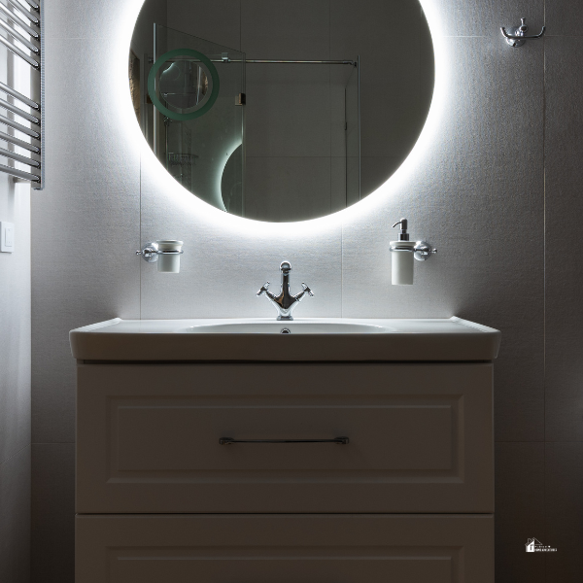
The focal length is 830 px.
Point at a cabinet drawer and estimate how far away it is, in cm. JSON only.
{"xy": [284, 407], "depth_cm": 174.9}
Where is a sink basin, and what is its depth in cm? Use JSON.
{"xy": [286, 344], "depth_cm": 174.1}
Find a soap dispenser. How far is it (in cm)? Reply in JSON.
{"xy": [406, 256], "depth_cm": 211.9}
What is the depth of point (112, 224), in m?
2.20
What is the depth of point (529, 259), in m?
2.20
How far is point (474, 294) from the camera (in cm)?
220.2
